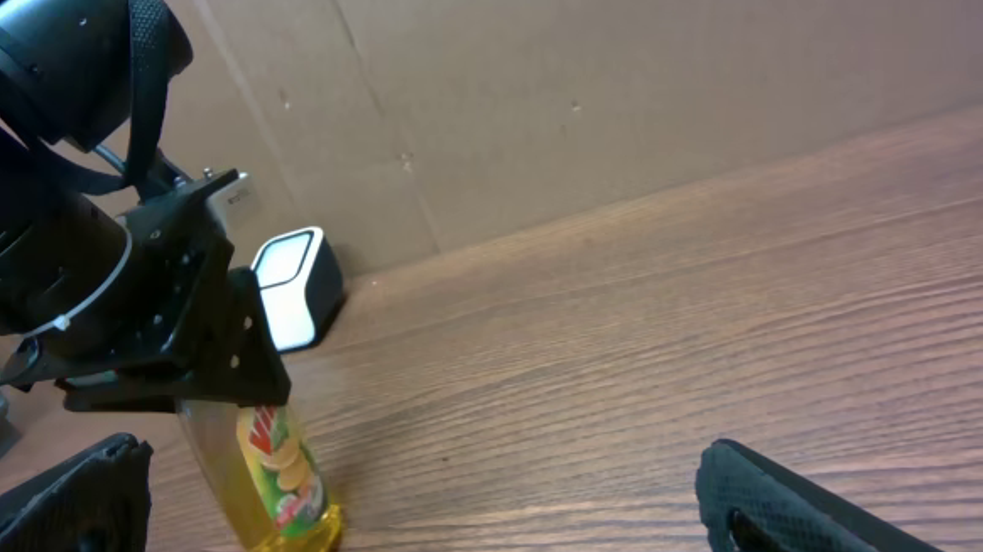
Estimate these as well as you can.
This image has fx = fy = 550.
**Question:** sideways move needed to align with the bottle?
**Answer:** left: 0.09 m

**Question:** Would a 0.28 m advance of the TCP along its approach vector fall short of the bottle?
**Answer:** nope

